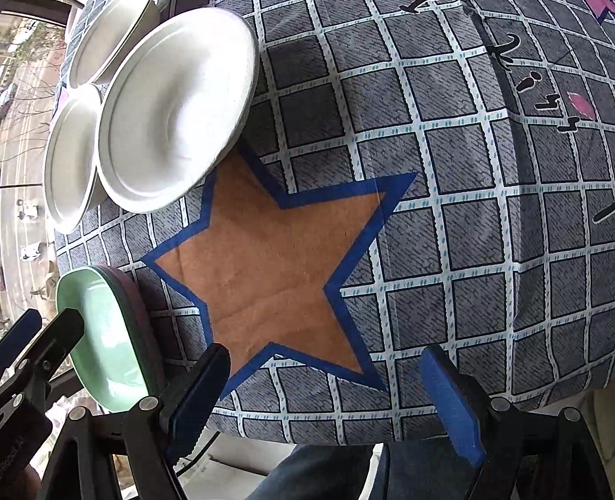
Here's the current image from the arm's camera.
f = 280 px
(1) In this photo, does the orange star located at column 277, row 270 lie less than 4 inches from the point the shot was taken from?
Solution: no
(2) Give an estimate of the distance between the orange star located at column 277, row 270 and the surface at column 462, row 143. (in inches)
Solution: 5.3 inches
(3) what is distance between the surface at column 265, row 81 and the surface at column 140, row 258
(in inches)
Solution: 6.6 inches
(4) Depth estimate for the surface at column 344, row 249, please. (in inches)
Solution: 6.2 inches
